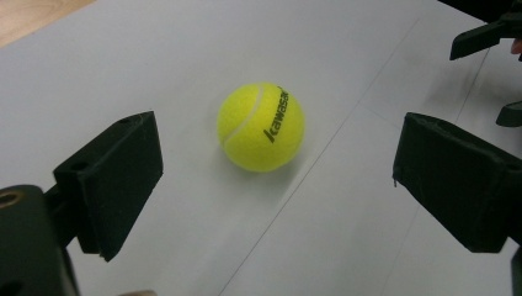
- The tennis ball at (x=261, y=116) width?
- 6.1 centimetres.
